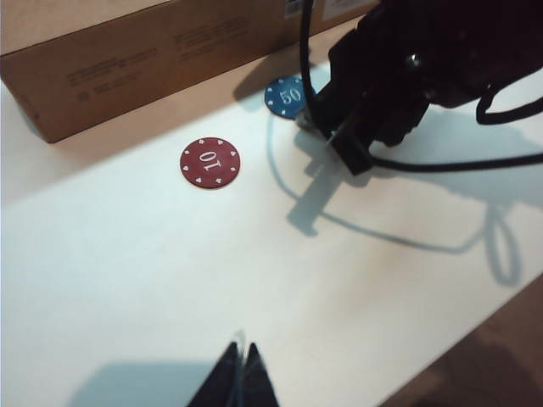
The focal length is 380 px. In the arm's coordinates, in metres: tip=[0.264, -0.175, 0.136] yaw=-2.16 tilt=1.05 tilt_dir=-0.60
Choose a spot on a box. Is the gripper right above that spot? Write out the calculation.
Box: pixel (80, 71)
Where the gripper would land: (252, 399)
Gap right in the picture ~ -0.107 m
Gap up in the picture ~ 0.164 m
Picture right, in the arm's axes = (cos(yaw), sin(yaw)) = (cos(-2.16), sin(-2.16)) = (-0.556, -0.831)
Picture up, in the arm's axes = (-sin(yaw), cos(yaw)) = (0.831, -0.556)
Move = gap right * picture right + gap up * picture up = -0.107 * (-0.556, -0.831) + 0.164 * (0.831, -0.556) = (0.196, -0.002) m
Target = tip + move = (0.264, -0.175) + (0.196, -0.002) = (0.460, -0.177) m
Distance to move = sqrt(0.196**2 + (-0.002)**2) = 0.196 m
Lined up (within 0.02 m)? 0.196 >= 0.02, so no
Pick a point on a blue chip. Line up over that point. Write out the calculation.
Blue chip: pixel (283, 93)
Where the gripper would land: (252, 399)
Gap right in the picture ~ 0.013 m
Gap up in the picture ~ 0.200 m
Picture right, in the arm's axes = (cos(yaw), sin(yaw)) = (cos(-2.16), sin(-2.16)) = (-0.556, -0.831)
Picture up, in the arm's axes = (-sin(yaw), cos(yaw)) = (0.831, -0.556)
Move = gap right * picture right + gap up * picture up = 0.013 * (-0.556, -0.831) + 0.200 * (0.831, -0.556) = (0.159, -0.122) m
Target = tip + move = (0.264, -0.175) + (0.159, -0.122) = (0.423, -0.297) m
Distance to move = sqrt(0.159**2 + (-0.122)**2) = 0.200 m
Lined up to begin with (within 0.02 m)? 0.200 >= 0.02, so no
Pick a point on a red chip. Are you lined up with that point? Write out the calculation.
Red chip: pixel (209, 161)
Where the gripper would land: (252, 399)
Gap right in the picture ~ -0.035 m
Gap up in the picture ~ 0.137 m
Picture right, in the arm's axes = (cos(yaw), sin(yaw)) = (cos(-2.16), sin(-2.16)) = (-0.556, -0.831)
Picture up, in the arm's axes = (-sin(yaw), cos(yaw)) = (0.831, -0.556)
Move = gap right * picture right + gap up * picture up = -0.035 * (-0.556, -0.831) + 0.137 * (0.831, -0.556) = (0.133, -0.047) m
Target = tip + move = (0.264, -0.175) + (0.133, -0.047) = (0.397, -0.222) m
Distance to move = sqrt(0.133**2 + (-0.047)**2) = 0.141 m
Lined up (within 0.02 m)? 0.141 >= 0.02, so no
